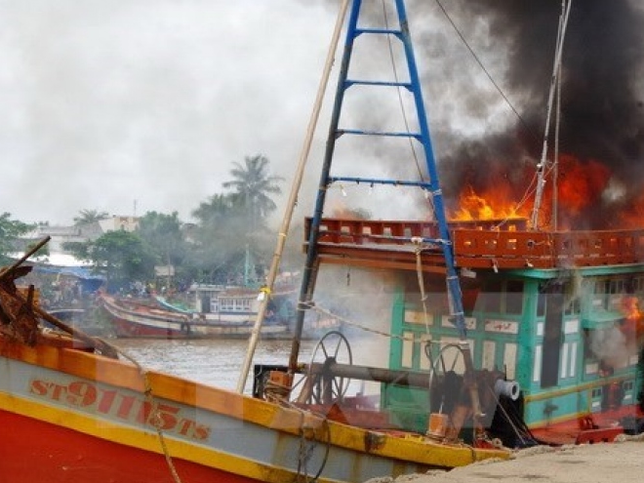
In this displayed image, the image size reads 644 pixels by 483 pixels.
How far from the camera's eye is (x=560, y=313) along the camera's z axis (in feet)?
52.4

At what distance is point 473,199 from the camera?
829 inches

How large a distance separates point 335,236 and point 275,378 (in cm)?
216

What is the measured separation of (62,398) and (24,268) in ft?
4.56

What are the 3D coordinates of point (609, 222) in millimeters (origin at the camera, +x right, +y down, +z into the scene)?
(5287, -341, 21826)

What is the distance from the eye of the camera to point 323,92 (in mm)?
15138

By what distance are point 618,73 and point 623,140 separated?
1.47m

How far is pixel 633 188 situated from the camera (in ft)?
72.1

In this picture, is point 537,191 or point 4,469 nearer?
point 4,469

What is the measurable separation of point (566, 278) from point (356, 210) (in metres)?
8.00

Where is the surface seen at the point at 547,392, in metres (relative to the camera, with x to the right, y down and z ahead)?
(3.05, 2.04, 16.04)

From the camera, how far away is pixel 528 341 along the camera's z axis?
15.4m

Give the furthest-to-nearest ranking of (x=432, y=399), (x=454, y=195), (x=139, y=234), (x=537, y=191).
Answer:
1. (x=139, y=234)
2. (x=454, y=195)
3. (x=537, y=191)
4. (x=432, y=399)

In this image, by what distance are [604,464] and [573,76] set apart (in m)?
11.7

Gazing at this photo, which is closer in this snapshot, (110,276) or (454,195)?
(454,195)

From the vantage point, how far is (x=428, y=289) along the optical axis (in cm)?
1639

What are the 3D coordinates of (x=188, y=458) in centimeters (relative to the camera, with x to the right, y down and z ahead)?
(-140, 229, 1264)

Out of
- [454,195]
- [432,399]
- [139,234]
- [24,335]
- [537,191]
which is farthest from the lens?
[139,234]

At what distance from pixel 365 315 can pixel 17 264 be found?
6.41 meters

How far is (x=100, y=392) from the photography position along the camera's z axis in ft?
40.6

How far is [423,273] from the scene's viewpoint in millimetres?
16139

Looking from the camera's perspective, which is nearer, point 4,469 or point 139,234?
point 4,469

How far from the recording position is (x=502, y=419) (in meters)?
15.1
